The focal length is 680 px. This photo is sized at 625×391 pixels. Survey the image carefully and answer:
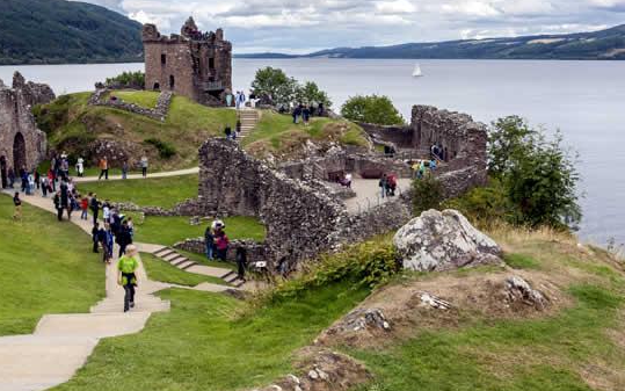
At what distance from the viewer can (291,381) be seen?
1052 cm

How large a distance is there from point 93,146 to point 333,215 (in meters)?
32.0

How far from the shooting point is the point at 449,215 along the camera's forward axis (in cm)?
1699

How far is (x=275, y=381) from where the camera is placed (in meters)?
10.5

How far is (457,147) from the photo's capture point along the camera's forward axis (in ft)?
161

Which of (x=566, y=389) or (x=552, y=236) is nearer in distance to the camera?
(x=566, y=389)

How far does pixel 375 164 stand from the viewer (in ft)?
156

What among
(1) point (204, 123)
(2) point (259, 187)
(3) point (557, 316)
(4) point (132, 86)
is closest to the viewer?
(3) point (557, 316)

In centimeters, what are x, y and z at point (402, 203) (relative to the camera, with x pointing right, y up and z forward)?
(421, -37, 3195)

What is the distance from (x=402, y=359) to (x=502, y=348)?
85.3 inches

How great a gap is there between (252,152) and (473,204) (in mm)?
18375

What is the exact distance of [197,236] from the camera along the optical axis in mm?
35611

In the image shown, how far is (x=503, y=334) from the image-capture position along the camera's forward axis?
529 inches

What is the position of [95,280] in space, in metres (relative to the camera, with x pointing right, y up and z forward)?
(-8.22, -3.21, 25.71)

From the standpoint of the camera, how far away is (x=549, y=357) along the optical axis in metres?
12.9

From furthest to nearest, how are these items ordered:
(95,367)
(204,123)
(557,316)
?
1. (204,123)
2. (557,316)
3. (95,367)

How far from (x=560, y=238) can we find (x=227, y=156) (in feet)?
71.9

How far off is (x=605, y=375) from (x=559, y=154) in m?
21.0

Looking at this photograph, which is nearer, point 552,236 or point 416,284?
point 416,284

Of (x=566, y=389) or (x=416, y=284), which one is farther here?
(x=416, y=284)

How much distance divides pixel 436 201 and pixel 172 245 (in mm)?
13881

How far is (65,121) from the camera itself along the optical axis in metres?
58.5

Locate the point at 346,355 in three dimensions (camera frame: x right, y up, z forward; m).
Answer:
(0.57, -2.71, 11.67)
